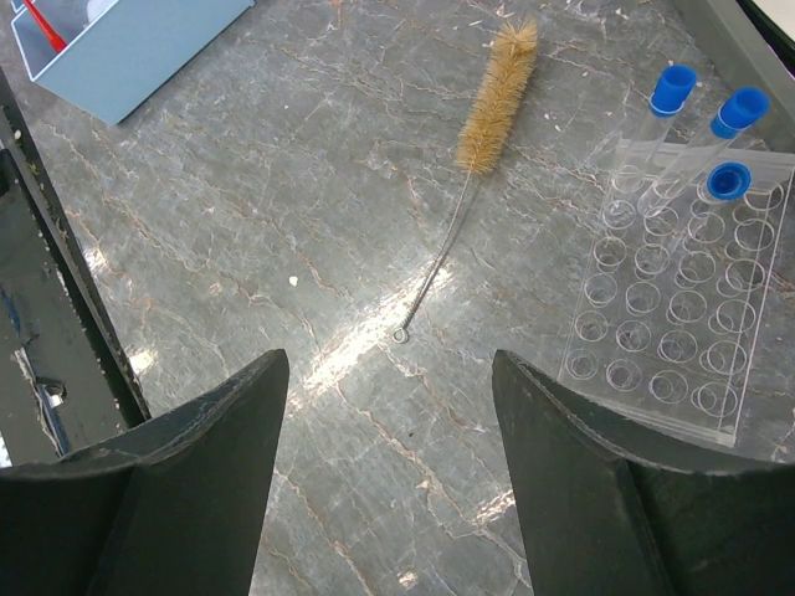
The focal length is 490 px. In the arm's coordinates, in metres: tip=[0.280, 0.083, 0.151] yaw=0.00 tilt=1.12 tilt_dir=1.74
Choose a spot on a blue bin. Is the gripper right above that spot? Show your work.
Blue bin: pixel (119, 56)
Going straight down, the gripper lands at: (471, 388)
Gap right in the image: about -0.256 m
Gap up in the image: about 0.257 m
Image right, in the arm's axes = (cos(yaw), sin(yaw)) = (cos(0.00), sin(0.00)) = (1.000, 0.000)
Image up, in the arm's axes = (-sin(yaw), cos(yaw)) = (0.000, 1.000)
Move = gap right * image right + gap up * image up = -0.256 * (1.000, 0.000) + 0.257 * (0.000, 1.000) = (-0.256, 0.257) m
Target = tip + move = (0.280, 0.083) + (-0.256, 0.257) = (0.024, 0.340) m
Length of the move = sqrt((-0.256)^2 + 0.257^2) = 0.363 m
Lined up (within 0.02 m)? 0.363 >= 0.02, so no
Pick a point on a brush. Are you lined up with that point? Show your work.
Brush: pixel (487, 129)
Going straight down, the gripper lands at: (471, 388)
Gap right in the image: about 0.020 m
Gap up in the image: about 0.147 m
Image right, in the arm's axes = (cos(yaw), sin(yaw)) = (cos(0.00), sin(0.00)) = (1.000, 0.000)
Image up, in the arm's axes = (-sin(yaw), cos(yaw)) = (0.000, 1.000)
Move = gap right * image right + gap up * image up = 0.020 * (1.000, 0.000) + 0.147 * (0.000, 1.000) = (0.020, 0.147) m
Target = tip + move = (0.280, 0.083) + (0.020, 0.147) = (0.300, 0.230) m
Length of the move = sqrt(0.020^2 + 0.147^2) = 0.148 m
Lined up (within 0.02 m)? 0.148 >= 0.02, so no
